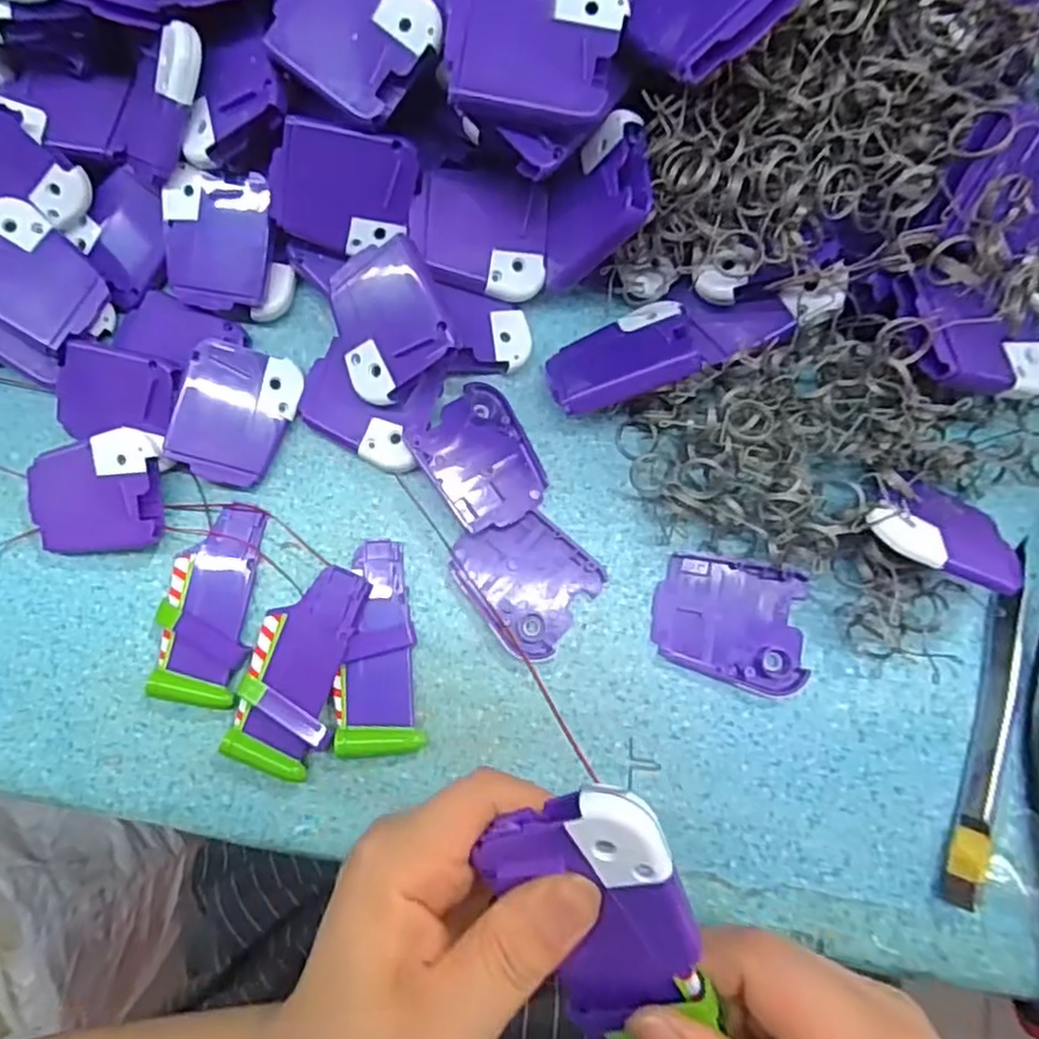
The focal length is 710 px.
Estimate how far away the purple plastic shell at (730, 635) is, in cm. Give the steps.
Opposite edges: (650, 635), (802, 635)
Physical size: about 6.5 cm
Apparent size = 802 - 650 = 152 px
Depth = focal length * physical size / apparent size = 710 * 6.5 / 152 = 30.4 cm
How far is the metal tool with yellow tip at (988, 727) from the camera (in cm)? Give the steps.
Opposite edges: (1021, 583), (961, 909)
Physical size: about 13.0 cm
Apparent size = sqrt((1021 - 961)^2 + (909 - 583)^2) = 331 px
Depth = focal length * physical size / apparent size = 710 * 13.0 / 331 = 27.9 cm
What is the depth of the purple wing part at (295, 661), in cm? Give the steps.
Opposite edges: (330, 566), (265, 774)
Physical size: about 9.4 cm
Apparent size = sqrt((330 - 265)^2 + (774 - 566)^2) = 218 px
Depth = focal length * physical size / apparent size = 710 * 9.4 / 218 = 30.6 cm
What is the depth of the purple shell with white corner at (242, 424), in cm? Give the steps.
Opposite edges: (254, 350), (214, 484)
Physical size: about 6.4 cm
Apparent size = sqrt((254 - 214)^2 + (484 - 350)^2) = 140 px
Depth = focal length * physical size / apparent size = 710 * 6.4 / 140 = 32.5 cm
